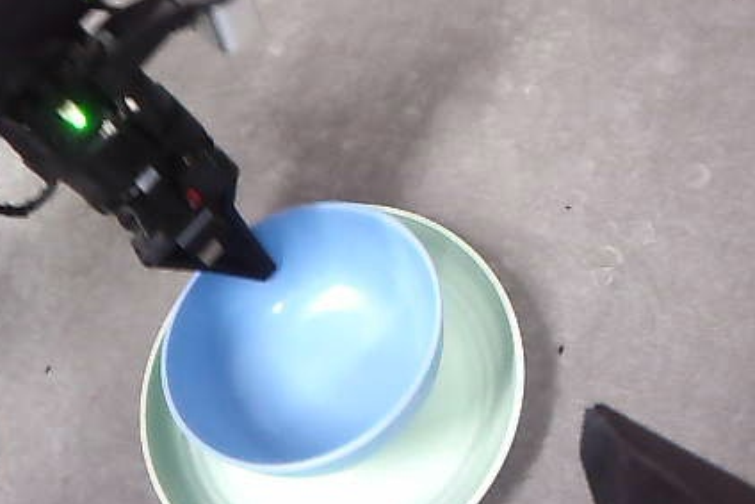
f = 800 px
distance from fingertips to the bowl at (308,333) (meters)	0.29
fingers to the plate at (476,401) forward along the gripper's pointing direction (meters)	0.23
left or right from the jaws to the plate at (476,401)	right
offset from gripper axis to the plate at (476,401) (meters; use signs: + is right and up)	[0.09, -0.14]
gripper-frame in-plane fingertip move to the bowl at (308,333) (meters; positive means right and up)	[0.01, -0.12]
